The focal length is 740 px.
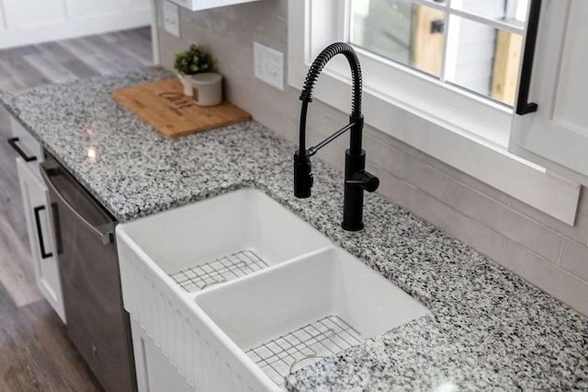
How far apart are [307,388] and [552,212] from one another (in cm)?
62

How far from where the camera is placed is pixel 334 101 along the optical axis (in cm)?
205

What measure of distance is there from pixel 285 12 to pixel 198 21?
57 centimetres

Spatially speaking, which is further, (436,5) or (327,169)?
(327,169)

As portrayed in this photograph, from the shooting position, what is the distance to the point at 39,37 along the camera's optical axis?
6566 mm

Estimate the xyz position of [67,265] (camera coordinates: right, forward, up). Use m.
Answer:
(-0.74, 2.41, -0.23)

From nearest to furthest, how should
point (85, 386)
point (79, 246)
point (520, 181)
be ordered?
1. point (520, 181)
2. point (79, 246)
3. point (85, 386)

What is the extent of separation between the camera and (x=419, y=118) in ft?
5.84

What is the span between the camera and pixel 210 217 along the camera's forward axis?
206 centimetres

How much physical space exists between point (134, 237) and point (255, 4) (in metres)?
0.85

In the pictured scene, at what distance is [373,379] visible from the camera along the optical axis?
1.35m

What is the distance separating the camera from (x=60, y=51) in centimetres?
636

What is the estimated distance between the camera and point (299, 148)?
1.66 m

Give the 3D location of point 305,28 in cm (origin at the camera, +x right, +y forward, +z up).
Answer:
(3, 208, 47)

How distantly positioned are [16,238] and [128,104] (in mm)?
1409

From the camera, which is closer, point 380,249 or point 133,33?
point 380,249

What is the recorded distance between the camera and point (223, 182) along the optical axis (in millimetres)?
2064

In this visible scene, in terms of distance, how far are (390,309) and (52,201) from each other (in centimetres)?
122

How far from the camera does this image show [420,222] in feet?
6.15

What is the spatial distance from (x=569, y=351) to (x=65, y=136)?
1.60 meters

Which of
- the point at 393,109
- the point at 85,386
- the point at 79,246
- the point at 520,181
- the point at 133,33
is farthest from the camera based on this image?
the point at 133,33

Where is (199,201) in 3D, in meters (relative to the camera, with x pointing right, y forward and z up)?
(-0.26, 2.02, -0.01)
